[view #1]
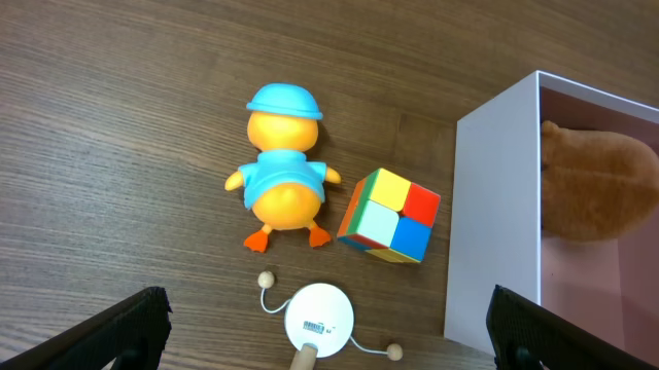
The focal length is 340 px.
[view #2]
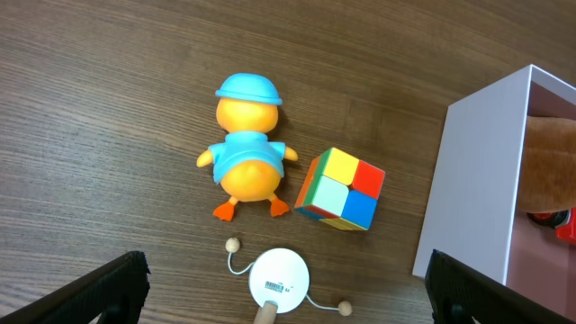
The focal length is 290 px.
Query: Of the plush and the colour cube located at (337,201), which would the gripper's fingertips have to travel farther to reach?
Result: The plush
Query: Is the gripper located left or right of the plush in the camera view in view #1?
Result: Left
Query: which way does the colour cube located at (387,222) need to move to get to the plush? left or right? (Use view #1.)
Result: Right
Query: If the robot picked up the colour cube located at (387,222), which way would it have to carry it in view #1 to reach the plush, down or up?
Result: Up
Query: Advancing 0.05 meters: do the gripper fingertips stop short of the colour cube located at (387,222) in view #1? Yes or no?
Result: Yes
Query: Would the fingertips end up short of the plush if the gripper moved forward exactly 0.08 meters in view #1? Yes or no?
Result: Yes
